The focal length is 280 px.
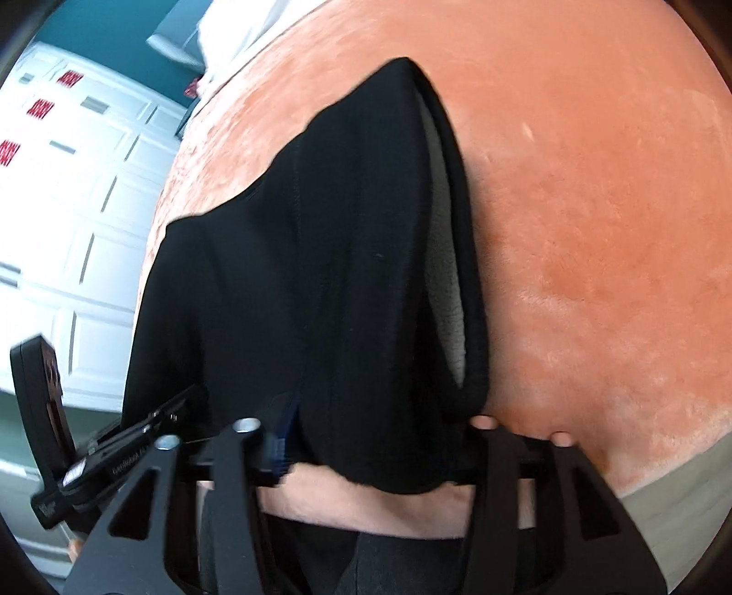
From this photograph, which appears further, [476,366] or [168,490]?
[476,366]

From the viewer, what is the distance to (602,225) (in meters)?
0.097

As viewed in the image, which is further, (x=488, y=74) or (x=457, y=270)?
(x=488, y=74)

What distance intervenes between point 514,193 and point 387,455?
135mm

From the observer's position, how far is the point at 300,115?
0.284 m

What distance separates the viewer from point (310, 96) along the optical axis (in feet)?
0.946

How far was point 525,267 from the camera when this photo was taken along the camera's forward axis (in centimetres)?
11.8

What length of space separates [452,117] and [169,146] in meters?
2.072

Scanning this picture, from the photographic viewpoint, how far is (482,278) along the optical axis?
5.05 inches

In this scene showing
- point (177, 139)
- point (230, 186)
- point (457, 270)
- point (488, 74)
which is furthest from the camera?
point (177, 139)

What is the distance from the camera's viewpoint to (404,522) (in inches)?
4.84

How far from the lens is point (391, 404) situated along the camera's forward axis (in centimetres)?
7.5

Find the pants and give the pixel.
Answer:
[274, 274]

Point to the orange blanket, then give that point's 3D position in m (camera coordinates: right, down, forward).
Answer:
(594, 228), at (0.111, -0.033, 0.100)

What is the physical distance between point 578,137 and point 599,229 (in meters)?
0.061

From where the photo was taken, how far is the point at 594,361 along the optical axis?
0.091m

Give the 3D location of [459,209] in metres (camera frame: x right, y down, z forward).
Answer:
(0.038, -0.036, 0.107)

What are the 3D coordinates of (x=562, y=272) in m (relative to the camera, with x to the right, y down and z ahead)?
(0.091, -0.012, 0.107)

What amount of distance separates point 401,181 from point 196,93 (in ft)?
7.742
